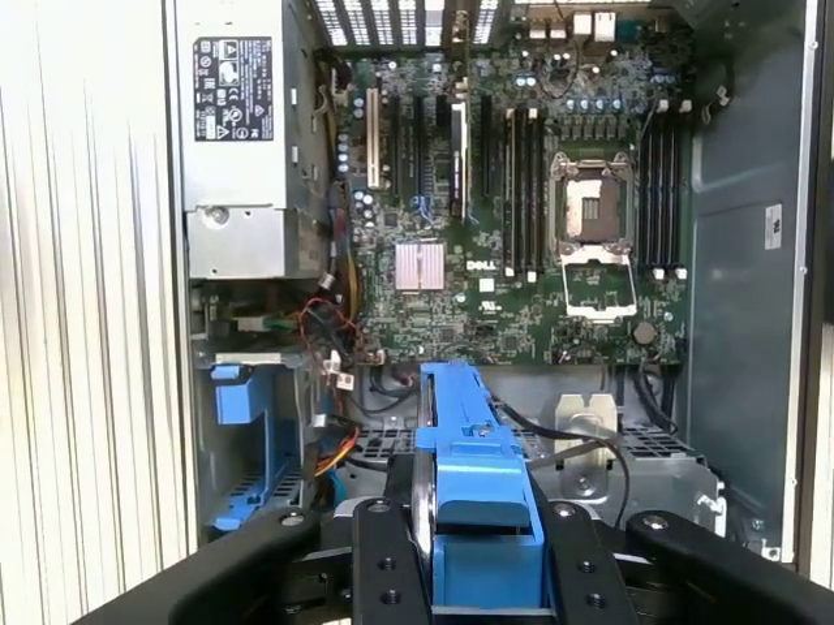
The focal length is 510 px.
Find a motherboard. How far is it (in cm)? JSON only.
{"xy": [514, 172], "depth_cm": 46.2}
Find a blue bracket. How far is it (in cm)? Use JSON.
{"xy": [488, 567], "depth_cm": 8.9}
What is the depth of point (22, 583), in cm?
51.6
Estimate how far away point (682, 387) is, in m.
0.487
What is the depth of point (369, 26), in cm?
41.3
